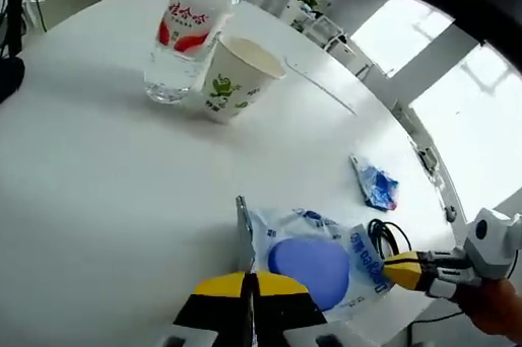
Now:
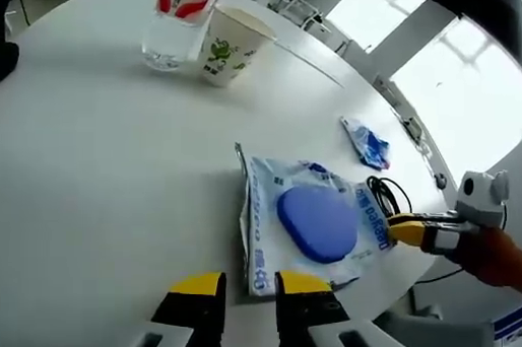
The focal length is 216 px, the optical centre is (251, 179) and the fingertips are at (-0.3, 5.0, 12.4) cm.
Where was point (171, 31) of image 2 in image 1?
[170, 65]
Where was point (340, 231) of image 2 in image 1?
[331, 280]
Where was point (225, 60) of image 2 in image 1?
[227, 98]
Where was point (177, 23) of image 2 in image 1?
[176, 57]
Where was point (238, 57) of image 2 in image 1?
[240, 96]
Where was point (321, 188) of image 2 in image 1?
[314, 236]
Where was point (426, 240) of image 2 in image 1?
[419, 287]
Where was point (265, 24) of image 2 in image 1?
[274, 57]
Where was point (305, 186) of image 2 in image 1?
[297, 236]
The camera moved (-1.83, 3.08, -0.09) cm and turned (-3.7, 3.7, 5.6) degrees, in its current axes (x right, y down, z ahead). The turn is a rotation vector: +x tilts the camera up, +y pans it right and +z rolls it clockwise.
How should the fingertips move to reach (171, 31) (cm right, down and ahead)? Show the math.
Match in image 1: (170, 65)
Lens distortion: too large to triangulate
Depth ~ 15.3 cm
Right of the camera ~ -7.4 cm
Down from the camera ~ -13.5 cm
Offset = (right, down, depth) - fingertips = (-7.4, -13.5, 15.3) - (-0.3, 5.0, 12.4) = (-7.1, -18.5, 2.9) cm
Would the fingertips close on that exact spot? no
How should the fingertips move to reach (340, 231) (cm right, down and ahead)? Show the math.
Match in image 1: (331, 280)
Lens distortion: too large to triangulate
Depth ~ 19.0 cm
Right of the camera ~ 8.6 cm
Down from the camera ~ 5.1 cm
Offset = (right, down, depth) - fingertips = (8.6, 5.1, 19.0) - (-0.3, 5.0, 12.4) = (8.9, 0.1, 6.6) cm
Would the fingertips close on that exact spot? no
